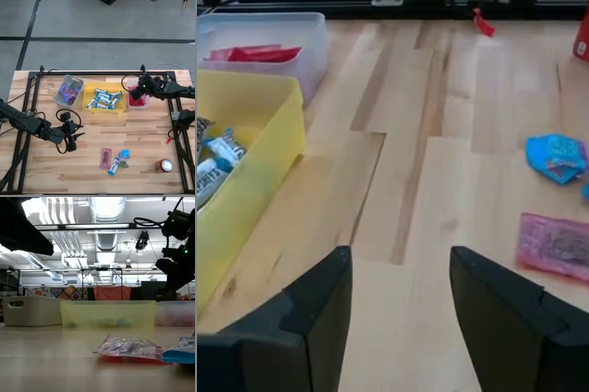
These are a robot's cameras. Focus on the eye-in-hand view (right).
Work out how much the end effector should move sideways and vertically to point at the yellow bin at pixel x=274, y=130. Left: 9.3 centimeters, then up: 0.8 centimeters.
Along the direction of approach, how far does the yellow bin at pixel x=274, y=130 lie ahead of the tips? 20.9 centimeters.
